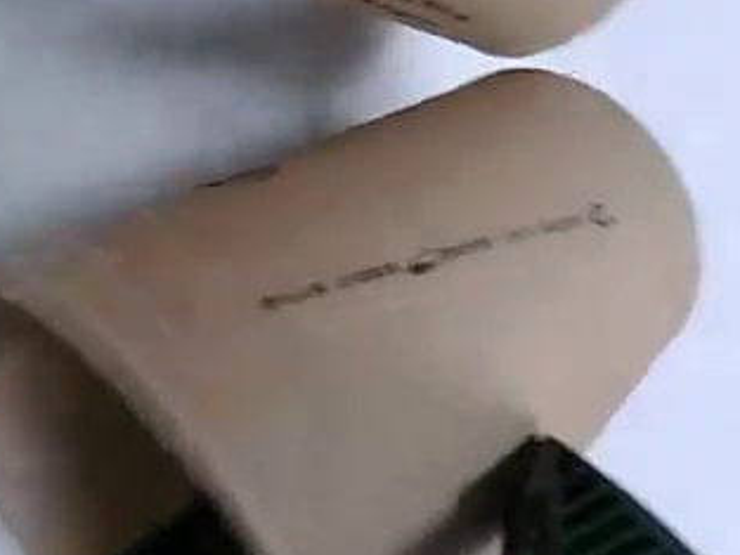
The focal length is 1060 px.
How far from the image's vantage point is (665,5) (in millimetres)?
215

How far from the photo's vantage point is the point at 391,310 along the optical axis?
0.412 feet

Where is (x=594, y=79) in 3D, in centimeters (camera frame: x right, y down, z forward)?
(4.4, -3.9, 20.7)

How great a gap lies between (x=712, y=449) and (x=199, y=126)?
13.2cm

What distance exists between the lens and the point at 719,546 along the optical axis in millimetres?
236

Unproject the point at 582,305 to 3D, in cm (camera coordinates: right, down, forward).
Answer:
(3.0, 0.4, 14.9)

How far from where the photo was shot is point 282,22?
0.613 ft

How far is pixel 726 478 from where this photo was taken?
23.4 centimetres

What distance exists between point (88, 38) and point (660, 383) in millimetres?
132

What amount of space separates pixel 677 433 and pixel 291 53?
0.114 m

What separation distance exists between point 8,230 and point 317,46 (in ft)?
0.205

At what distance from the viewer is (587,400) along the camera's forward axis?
149mm

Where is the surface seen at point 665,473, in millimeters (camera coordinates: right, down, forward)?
(63, 42, 225)

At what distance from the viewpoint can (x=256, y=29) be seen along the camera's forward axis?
0.185 metres

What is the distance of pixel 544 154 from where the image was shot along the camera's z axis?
0.159 m

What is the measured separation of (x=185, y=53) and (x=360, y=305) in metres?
0.074

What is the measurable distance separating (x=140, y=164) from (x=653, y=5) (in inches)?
4.25

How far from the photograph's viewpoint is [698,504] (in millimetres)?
231
